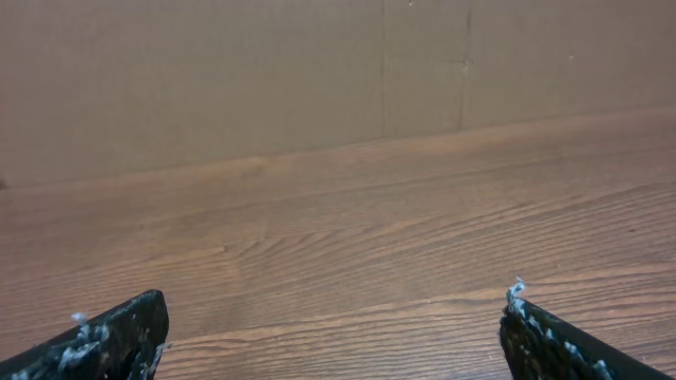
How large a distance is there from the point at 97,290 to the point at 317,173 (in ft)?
1.01

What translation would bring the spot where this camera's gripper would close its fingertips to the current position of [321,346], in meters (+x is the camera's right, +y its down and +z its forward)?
(-0.013, 0.091, 0.177)

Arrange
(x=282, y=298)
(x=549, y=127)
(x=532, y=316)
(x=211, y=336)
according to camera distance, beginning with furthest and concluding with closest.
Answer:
1. (x=549, y=127)
2. (x=282, y=298)
3. (x=211, y=336)
4. (x=532, y=316)

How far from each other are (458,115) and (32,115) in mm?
710

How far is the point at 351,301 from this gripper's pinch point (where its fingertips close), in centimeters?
22.5

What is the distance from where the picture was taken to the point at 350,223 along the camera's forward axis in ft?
1.35

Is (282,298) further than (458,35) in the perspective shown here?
No

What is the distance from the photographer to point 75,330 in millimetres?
68

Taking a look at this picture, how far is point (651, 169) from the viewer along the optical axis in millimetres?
457

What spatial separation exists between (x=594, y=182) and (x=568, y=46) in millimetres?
293

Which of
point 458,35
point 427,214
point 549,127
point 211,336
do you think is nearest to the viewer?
point 211,336

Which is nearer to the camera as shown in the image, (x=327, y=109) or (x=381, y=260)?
(x=381, y=260)

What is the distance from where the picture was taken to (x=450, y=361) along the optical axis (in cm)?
25.3

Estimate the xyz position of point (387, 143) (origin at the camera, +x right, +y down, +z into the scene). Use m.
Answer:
(0.084, -0.084, 0.608)

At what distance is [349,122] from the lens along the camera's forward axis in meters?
0.61

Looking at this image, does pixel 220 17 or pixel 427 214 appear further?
pixel 220 17

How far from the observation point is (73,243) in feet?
1.40

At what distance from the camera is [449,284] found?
317mm

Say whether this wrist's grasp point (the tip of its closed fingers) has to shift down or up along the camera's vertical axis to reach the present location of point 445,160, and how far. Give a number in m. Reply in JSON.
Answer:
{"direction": "up", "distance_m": 0.079}

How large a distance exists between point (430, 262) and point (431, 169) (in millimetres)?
202

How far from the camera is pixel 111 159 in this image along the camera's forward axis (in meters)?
0.58

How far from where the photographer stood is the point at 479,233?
374 mm

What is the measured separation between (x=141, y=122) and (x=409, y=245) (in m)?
0.48

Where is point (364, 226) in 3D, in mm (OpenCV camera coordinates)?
(30, 42, 404)

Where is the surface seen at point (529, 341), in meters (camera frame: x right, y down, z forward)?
(0.046, 0.036, 0.082)

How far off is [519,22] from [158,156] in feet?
2.13

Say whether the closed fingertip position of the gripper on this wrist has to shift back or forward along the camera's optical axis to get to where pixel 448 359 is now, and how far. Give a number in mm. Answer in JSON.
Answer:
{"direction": "forward", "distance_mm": 159}
